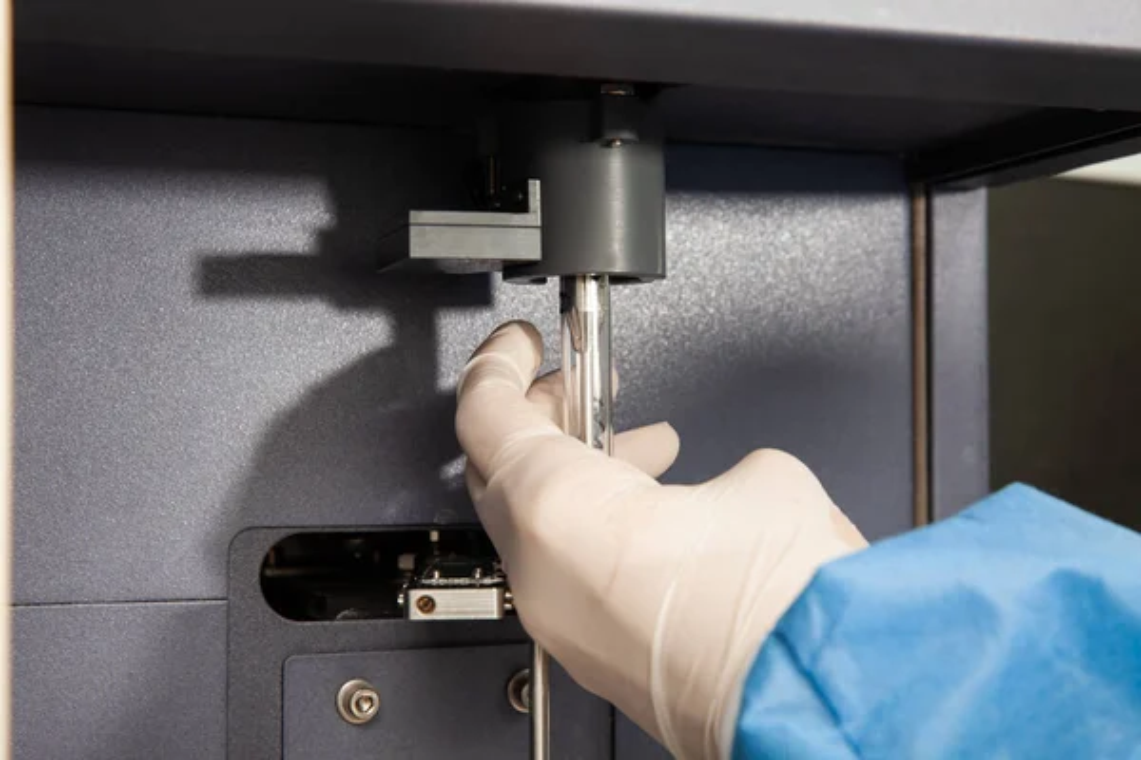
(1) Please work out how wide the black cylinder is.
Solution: 0.066 m.
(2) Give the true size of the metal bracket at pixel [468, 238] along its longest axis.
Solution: 0.054 m.
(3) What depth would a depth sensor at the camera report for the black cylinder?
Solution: 0.701 m.
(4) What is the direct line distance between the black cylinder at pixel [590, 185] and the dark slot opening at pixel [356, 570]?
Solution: 0.202 m.
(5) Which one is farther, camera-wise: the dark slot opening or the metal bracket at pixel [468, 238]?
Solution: The dark slot opening.
